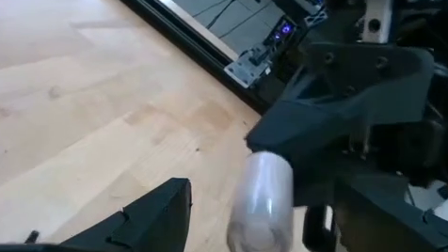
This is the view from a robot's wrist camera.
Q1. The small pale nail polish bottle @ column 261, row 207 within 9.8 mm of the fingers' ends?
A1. nope

